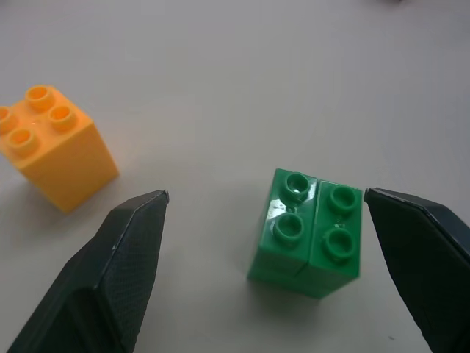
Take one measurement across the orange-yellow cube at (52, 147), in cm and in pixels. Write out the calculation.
True span ≈ 2.9 cm
Opposite edges: (25, 175), (85, 114)
Span in pixels = √((85 − 25)² + (175 − 114)²) = 86 px
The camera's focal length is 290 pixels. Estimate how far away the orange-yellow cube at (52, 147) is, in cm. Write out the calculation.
Distance from the camera = focal length × true span ÷ span in pixels = 290 × 2.9 ÷ 86 = 9.8 cm
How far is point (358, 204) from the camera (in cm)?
9.3
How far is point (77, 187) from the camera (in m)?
0.118
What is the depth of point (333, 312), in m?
0.101
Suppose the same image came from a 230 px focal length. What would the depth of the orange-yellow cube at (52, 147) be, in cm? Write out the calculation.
Distance from the camera = focal length × true span ÷ span in pixels = 230 × 2.9 ÷ 86 = 7.8 cm
